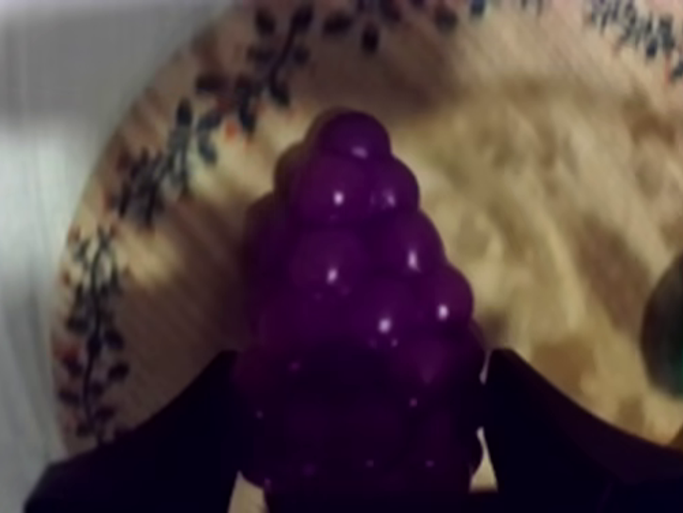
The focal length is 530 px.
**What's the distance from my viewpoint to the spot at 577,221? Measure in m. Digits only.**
0.166

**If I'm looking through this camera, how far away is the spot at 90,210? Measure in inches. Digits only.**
5.5

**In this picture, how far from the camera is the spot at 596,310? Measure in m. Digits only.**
0.174

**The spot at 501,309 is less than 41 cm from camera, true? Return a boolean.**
true

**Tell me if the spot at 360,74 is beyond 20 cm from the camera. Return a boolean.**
false

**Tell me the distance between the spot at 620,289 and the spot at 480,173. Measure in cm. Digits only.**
7.1

